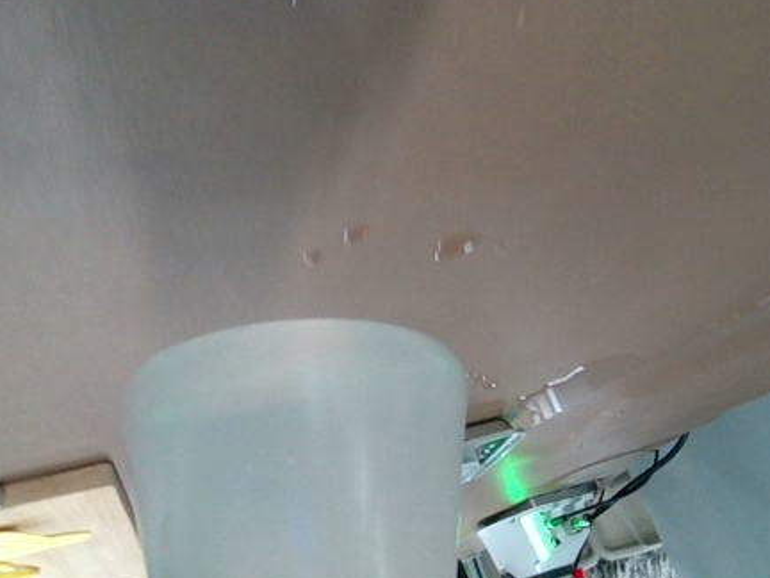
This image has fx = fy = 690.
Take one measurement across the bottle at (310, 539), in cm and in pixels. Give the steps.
True size ~ 5.8 cm
Edge pixels: (143, 539), (457, 539)
Size in the image = 457 - 143 = 314 px
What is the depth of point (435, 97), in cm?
23.3
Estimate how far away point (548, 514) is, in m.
1.189
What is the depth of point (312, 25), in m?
0.192
